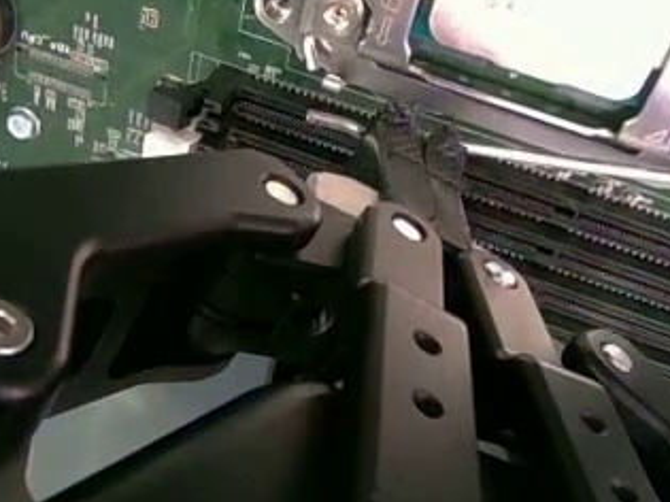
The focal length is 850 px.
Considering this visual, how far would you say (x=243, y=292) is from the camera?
109 mm

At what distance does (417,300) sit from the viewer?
0.329 ft

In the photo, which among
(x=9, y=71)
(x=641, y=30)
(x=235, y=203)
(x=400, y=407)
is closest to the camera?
(x=400, y=407)

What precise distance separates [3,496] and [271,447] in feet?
0.08

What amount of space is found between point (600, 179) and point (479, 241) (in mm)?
28

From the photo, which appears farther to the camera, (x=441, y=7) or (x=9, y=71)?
(x=9, y=71)

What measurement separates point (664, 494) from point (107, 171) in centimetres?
7.7

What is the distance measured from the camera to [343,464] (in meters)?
0.08

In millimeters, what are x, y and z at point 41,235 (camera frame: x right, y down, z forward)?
(-29, -2, 84)

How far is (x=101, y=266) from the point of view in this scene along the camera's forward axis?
8.7 centimetres

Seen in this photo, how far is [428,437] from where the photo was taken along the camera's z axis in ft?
0.26

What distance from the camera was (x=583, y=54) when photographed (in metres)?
0.14

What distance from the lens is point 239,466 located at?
0.248ft

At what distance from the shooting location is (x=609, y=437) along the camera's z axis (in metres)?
0.09

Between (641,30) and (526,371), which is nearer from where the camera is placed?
(526,371)

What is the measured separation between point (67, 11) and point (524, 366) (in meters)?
0.12

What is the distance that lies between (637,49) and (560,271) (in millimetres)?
52

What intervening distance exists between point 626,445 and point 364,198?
0.188ft

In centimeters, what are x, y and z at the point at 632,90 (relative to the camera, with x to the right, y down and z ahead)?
(5.1, -2.8, 14.4)

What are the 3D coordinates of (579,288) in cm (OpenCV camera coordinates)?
(5.1, 0.8, 17.6)

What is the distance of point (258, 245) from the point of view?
0.11 m

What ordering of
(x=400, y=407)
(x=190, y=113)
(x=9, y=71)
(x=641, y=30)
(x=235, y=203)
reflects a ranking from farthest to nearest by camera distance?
(x=9, y=71) → (x=190, y=113) → (x=641, y=30) → (x=235, y=203) → (x=400, y=407)

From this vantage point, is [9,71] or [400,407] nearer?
[400,407]
